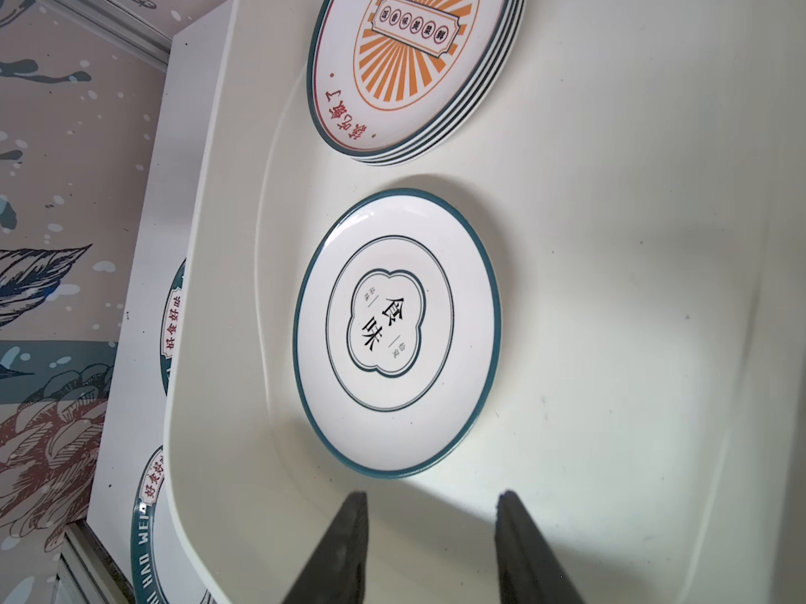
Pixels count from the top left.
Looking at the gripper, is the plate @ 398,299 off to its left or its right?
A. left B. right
A.
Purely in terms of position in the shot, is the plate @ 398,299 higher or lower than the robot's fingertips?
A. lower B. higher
B.
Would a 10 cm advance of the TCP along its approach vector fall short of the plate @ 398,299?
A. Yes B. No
A.
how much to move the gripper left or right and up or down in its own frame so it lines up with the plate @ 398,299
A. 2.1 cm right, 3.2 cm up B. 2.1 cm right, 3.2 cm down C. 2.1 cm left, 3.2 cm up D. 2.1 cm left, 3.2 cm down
D.
